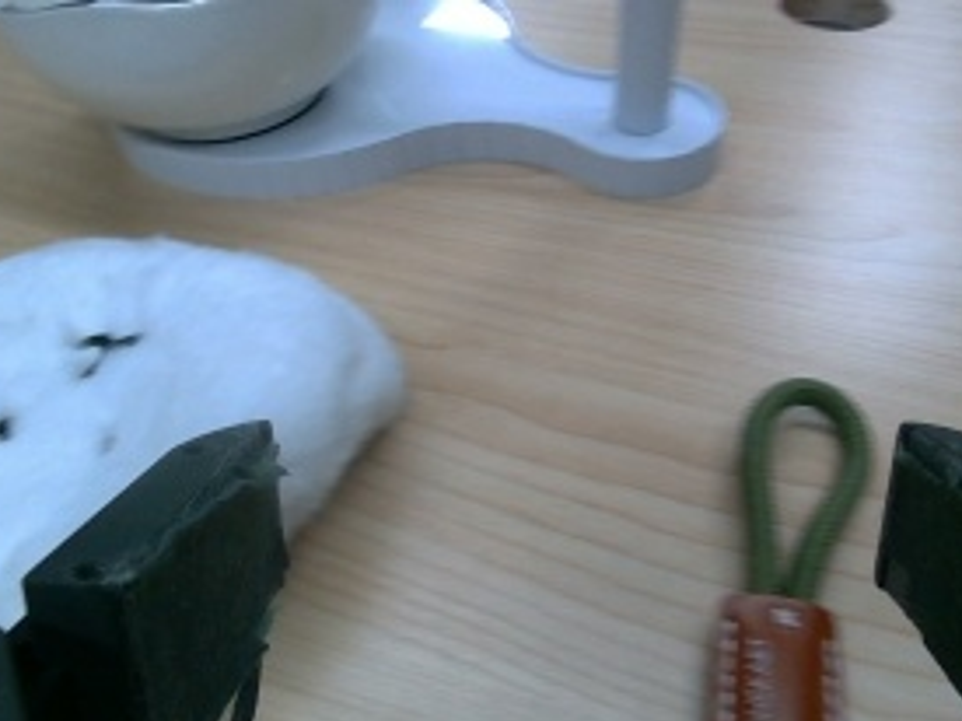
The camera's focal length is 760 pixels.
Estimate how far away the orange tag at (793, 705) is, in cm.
14.0
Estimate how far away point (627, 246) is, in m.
0.24
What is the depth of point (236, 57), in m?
0.23
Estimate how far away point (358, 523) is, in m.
0.18
